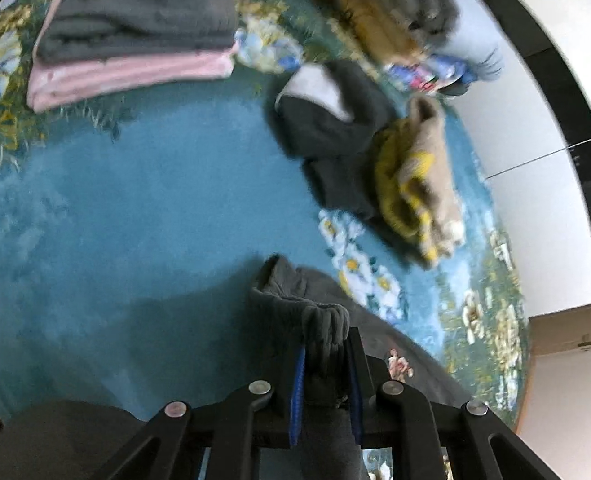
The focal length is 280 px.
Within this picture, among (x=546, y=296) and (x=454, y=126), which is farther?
(x=546, y=296)

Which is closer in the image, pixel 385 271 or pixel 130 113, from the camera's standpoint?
pixel 130 113

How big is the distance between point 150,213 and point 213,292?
0.108m

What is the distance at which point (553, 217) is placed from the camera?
1116 millimetres

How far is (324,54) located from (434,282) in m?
0.612

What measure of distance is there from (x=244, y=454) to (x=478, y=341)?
0.804 meters

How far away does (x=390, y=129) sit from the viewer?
426mm

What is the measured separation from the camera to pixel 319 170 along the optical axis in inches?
15.80

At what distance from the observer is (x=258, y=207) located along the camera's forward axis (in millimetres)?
348

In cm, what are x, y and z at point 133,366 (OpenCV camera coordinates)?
(-15.6, 11.3, 20.8)

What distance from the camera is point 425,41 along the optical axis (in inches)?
21.74

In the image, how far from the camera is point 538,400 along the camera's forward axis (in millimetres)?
1520

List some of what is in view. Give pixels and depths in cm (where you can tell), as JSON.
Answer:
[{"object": "crumpled dark garment", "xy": [335, 134], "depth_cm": 39.5}, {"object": "pale blue pillow", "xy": [460, 17]}]

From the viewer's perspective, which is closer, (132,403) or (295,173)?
(132,403)

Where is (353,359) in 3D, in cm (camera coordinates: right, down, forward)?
(2.1, 4.3, 9.1)

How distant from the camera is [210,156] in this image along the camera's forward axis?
327 millimetres

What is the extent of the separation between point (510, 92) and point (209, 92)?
165.9cm

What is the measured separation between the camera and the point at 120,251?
0.234 metres
